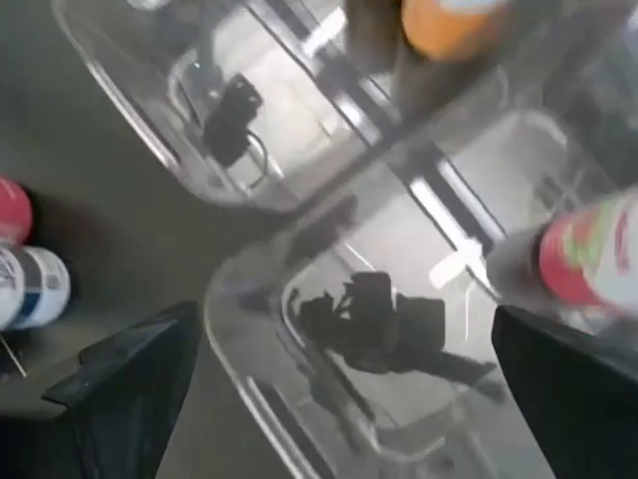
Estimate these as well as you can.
Find the distance between the spot at pixel (334, 33) and the camera.
Roughly 31.4 cm

Who's closer to the camera, the spot at pixel (67, 381) or the spot at pixel (204, 85)?
The spot at pixel (67, 381)

At what distance from the camera does the spot at pixel (473, 79) appear?
Roughly 30.0 cm

I want to know how far the spot at pixel (395, 403) is from the camera.
Roughly 28.6 cm

